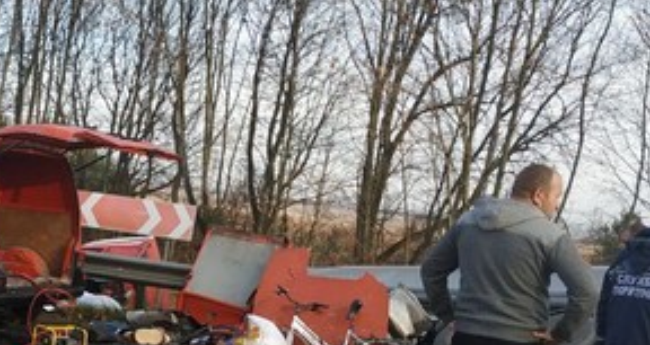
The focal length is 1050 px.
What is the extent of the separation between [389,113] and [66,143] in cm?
1538

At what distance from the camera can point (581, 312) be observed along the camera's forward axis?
4826 millimetres

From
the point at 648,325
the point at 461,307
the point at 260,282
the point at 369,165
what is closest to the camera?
the point at 461,307

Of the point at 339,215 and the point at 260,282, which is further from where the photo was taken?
the point at 339,215

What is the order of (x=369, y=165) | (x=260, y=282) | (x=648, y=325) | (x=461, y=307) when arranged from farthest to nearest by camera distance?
(x=369, y=165), (x=260, y=282), (x=648, y=325), (x=461, y=307)

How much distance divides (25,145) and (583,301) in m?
6.32

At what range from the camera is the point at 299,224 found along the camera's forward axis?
26.1 meters

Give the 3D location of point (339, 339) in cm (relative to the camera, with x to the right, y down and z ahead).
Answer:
(13, 154, 970)

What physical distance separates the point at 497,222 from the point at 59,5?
24.9 meters

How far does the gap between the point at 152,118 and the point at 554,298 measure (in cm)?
1842

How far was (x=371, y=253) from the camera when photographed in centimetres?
2415

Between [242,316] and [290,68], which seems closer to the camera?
[242,316]

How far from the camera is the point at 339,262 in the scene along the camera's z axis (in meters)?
24.0

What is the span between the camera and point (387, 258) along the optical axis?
24114mm

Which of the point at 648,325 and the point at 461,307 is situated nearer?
the point at 461,307

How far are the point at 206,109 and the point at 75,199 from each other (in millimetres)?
16768

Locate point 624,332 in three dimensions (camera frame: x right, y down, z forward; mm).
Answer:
(1675, 901, 6046)

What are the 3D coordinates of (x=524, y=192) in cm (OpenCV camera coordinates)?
(93, 10, 501)

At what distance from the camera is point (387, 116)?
79.6 ft

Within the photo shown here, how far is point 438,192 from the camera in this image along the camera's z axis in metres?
24.4

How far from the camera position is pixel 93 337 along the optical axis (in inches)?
384

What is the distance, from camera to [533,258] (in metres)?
4.79

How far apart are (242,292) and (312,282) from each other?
2.55 feet
